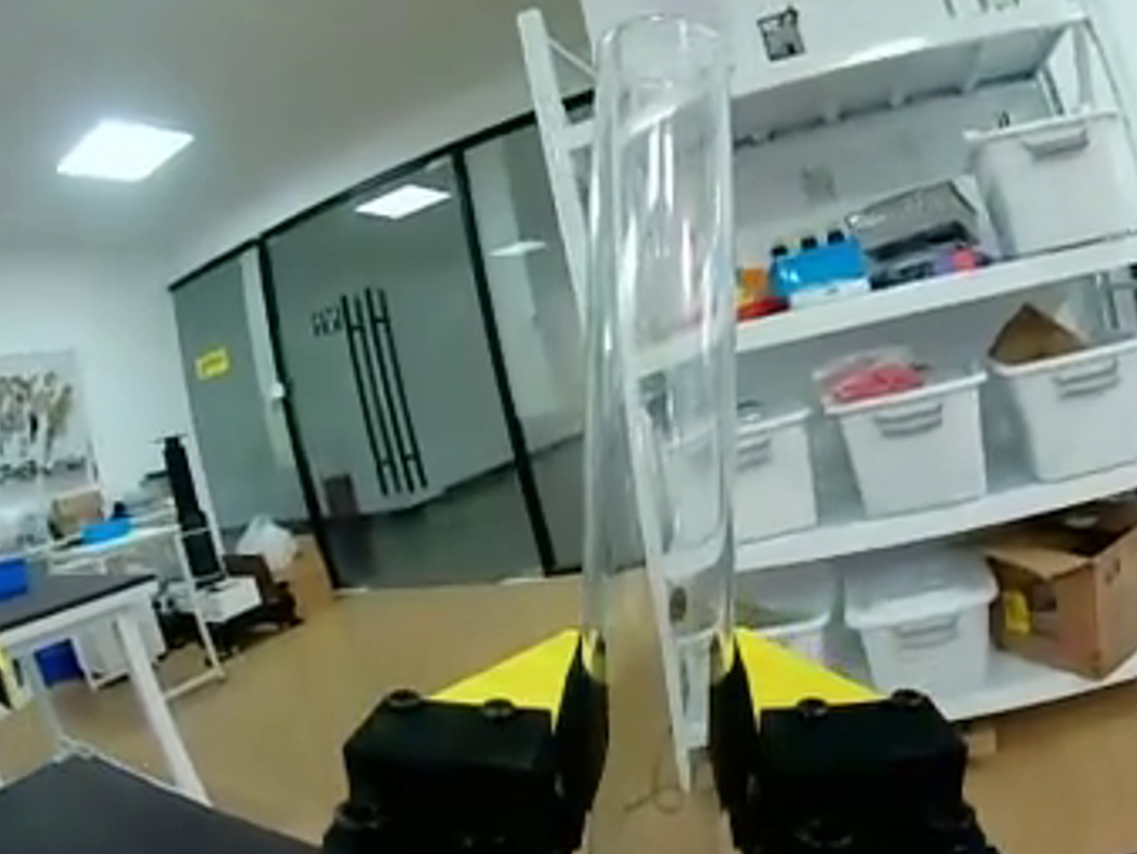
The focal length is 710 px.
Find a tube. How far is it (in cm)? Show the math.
Position in the image: (664, 200)
Endpoints: (587, 575), (731, 577)
Apparent size = √((731 - 587)² + (577 - 575)²) = 144 px
Real size ≈ 2.0 cm
Depth = focal length · real size / apparent size = 710 · 2.0 / 144 = 9.9 cm
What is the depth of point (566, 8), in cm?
273.7
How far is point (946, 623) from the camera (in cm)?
125.4
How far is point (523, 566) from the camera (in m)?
3.508
